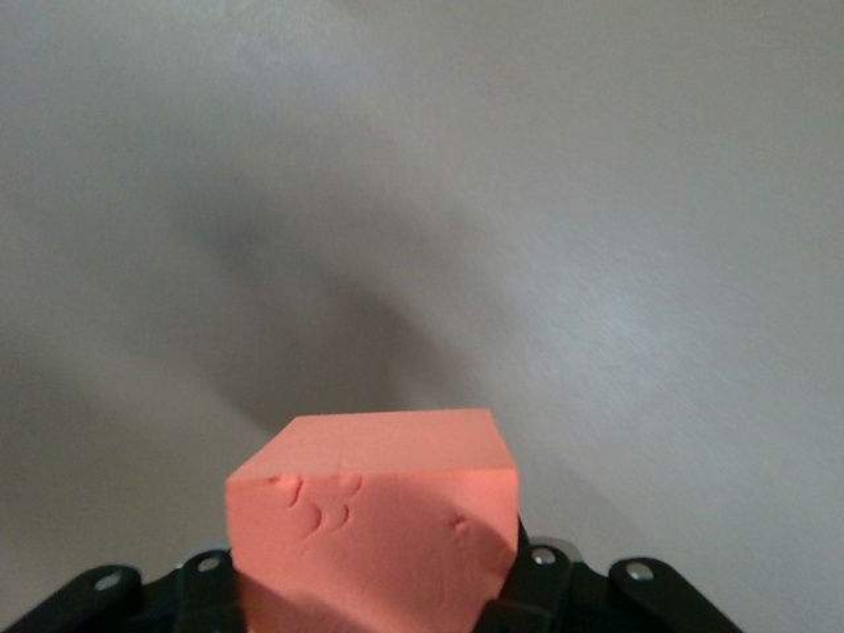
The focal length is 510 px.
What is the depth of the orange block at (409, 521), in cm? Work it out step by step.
Actual size ~ 5.9 cm
Endpoints: (228, 521), (517, 521)
Size in pixels = 517 - 228 = 289 px
Distance from the camera = focal length * actual size / size in pixels = 510 * 5.9 / 289 = 10.4 cm
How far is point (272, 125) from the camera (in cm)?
22.9
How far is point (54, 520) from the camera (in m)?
0.26
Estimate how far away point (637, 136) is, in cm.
22.1
